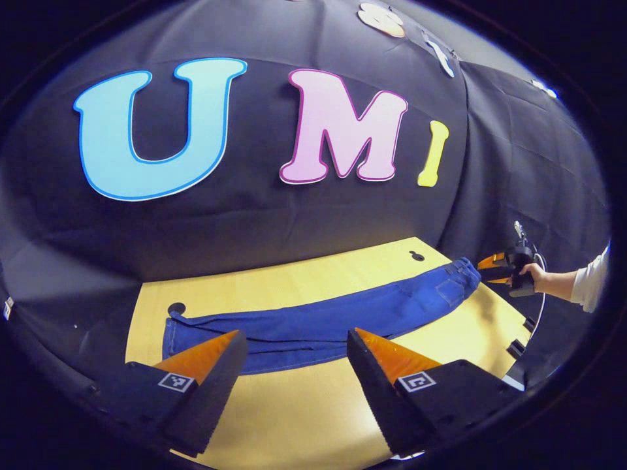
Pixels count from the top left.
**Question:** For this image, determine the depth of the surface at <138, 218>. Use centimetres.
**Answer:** 32.3 centimetres.

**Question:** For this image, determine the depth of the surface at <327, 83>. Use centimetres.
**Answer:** 31.4 centimetres.

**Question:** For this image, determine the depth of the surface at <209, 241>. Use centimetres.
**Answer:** 45.8 centimetres.

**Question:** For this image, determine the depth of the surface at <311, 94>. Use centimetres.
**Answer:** 31.8 centimetres.

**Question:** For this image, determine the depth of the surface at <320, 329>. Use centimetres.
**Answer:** 45.8 centimetres.

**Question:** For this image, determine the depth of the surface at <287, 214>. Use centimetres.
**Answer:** 49.5 centimetres.

